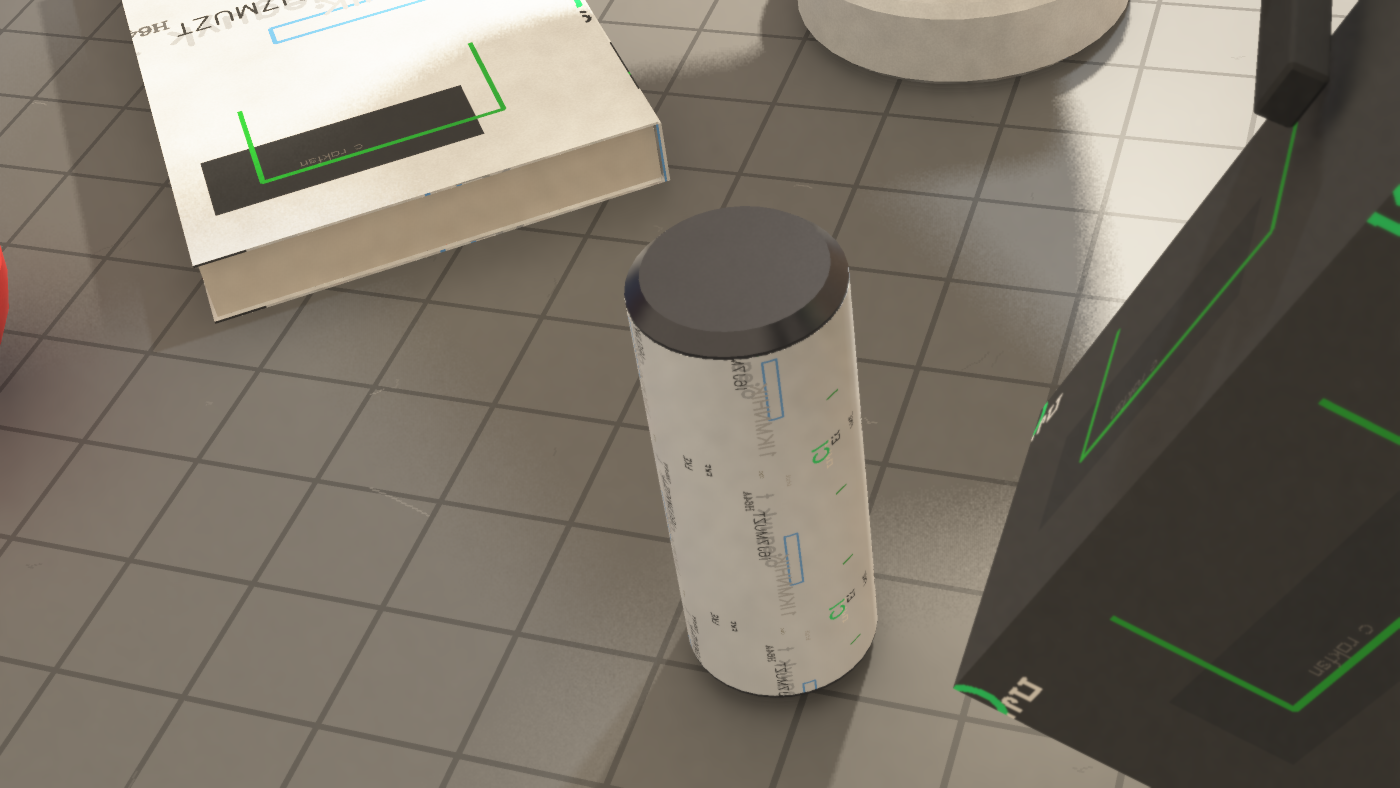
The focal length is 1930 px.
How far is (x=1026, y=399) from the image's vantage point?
0.596 meters

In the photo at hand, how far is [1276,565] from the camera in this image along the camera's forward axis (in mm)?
269

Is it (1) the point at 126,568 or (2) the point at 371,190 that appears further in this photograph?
(2) the point at 371,190

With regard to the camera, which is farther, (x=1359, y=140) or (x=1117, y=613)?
(x=1117, y=613)

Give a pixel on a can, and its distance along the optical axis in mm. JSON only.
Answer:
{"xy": [758, 444], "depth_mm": 453}

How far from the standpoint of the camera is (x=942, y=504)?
56.9 centimetres

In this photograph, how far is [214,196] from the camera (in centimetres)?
67.7

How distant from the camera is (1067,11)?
703 millimetres

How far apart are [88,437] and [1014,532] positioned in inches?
15.68

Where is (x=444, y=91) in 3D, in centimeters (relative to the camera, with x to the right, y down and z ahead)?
(-9.4, -11.1, 70.8)

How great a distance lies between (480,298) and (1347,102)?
436mm

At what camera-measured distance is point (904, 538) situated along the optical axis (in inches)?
22.11

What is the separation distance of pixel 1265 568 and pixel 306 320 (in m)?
0.451

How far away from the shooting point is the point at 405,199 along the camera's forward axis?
0.663 meters

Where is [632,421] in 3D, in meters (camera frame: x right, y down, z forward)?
(-0.021, 0.009, 0.610)

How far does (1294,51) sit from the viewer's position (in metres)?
0.254

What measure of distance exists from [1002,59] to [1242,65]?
3.46 inches

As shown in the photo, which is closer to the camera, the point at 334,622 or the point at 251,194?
the point at 334,622
